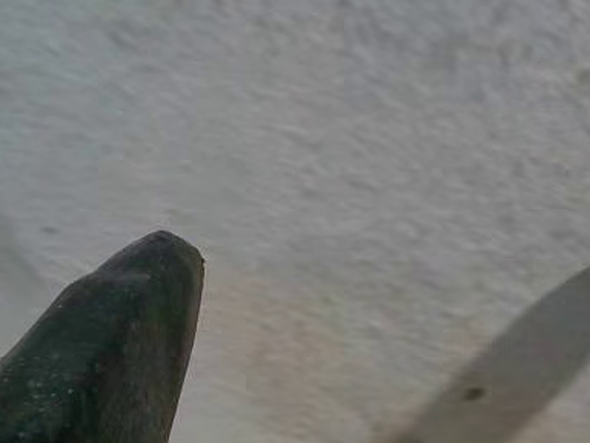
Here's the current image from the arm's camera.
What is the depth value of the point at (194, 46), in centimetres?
Approximately 9.9 centimetres.
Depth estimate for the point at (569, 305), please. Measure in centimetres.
Approximately 10.2 centimetres.
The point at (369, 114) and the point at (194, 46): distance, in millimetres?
Approximately 29 millimetres.
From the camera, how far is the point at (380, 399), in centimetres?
Approximately 12.7 centimetres.
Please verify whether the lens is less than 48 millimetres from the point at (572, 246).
No.
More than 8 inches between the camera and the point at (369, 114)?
No.
